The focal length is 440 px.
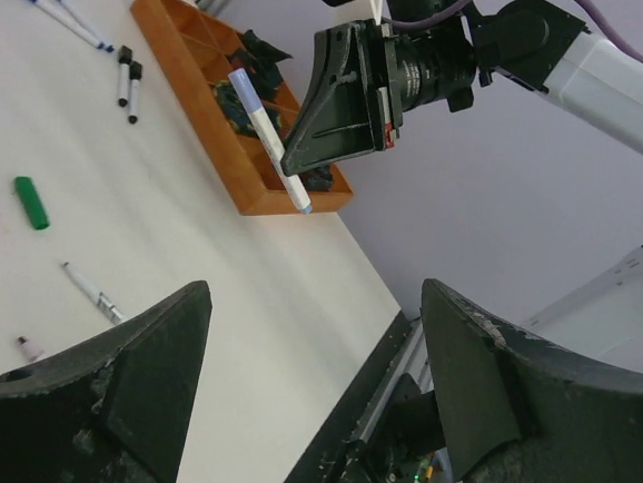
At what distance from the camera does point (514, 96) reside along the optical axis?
68.0cm

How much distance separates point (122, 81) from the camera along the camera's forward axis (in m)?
0.483

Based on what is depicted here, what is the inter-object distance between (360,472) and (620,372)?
42.1 cm

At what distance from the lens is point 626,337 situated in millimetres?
392

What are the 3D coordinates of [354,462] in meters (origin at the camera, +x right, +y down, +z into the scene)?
(0.033, 0.222, 0.437)

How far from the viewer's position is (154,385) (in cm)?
9.8

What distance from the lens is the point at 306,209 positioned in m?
0.360

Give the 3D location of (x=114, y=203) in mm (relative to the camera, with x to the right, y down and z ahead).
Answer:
(-186, -34, 386)

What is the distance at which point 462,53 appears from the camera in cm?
37.8

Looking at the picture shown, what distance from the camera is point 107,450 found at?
7.7 centimetres

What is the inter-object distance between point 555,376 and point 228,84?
0.576 metres

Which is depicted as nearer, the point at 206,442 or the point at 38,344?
the point at 38,344

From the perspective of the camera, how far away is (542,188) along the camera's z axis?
69.2cm

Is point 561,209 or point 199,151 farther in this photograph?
point 561,209

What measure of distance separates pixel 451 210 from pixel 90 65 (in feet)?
1.893

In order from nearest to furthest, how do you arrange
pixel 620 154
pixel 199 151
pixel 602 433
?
pixel 602 433 → pixel 199 151 → pixel 620 154

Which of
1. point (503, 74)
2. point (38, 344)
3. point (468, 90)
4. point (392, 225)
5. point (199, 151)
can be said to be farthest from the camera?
point (392, 225)

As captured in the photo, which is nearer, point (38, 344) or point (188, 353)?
point (188, 353)

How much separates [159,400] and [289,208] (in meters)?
0.510

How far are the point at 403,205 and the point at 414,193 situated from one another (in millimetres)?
30

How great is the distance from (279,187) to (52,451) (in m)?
0.548

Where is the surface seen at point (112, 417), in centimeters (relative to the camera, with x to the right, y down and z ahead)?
(-3.8, 3.2, 7.8)

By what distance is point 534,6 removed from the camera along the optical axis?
345 mm
